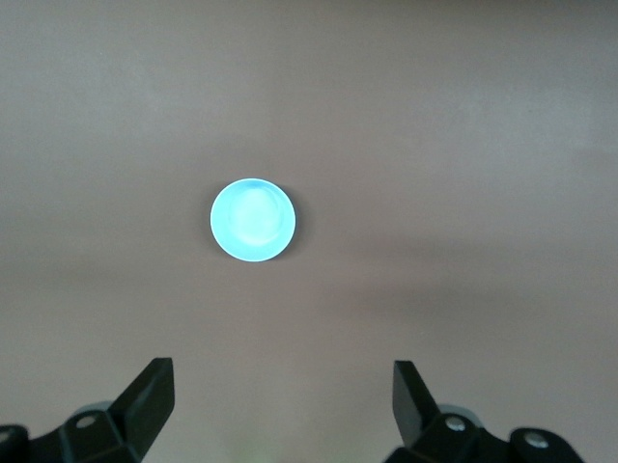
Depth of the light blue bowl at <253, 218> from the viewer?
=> ~57.2cm
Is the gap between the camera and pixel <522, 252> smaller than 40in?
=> yes
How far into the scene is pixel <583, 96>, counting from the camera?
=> ~55.5cm
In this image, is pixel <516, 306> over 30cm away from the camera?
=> yes
